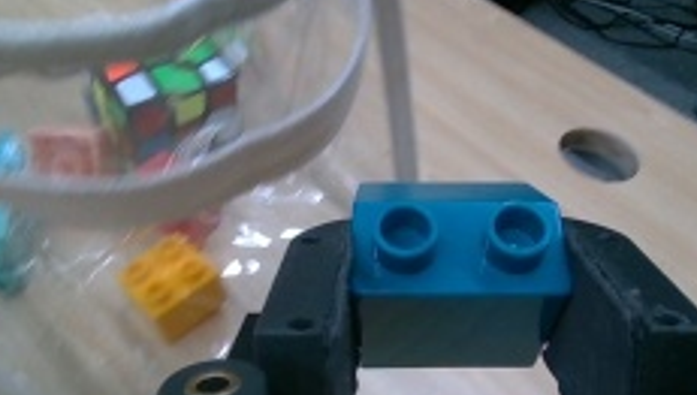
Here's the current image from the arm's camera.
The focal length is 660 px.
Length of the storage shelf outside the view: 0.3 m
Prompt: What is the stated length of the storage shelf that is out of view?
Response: The stated length of the storage shelf is 0.3 m.

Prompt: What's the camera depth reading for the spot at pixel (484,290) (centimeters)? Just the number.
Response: 8.5

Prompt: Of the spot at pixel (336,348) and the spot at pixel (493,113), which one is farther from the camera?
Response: spot at pixel (493,113)

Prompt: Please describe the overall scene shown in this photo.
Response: A dark gripper holds a toy building brick above a light wooden table. To the left, a clear container with a pale rim stands in front of or around several colourful objects, including a puzzle cube and more toy bricks. The edge of the table and some dark cables are visible in the upper right.

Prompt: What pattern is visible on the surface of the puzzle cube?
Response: The cube bears a grid of coloured squares separated by dark lines.

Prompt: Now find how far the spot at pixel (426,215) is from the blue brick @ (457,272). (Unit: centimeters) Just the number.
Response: 0.9

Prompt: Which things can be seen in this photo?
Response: Gripper, toy bricks, puzzle cube, clear container, table, cables

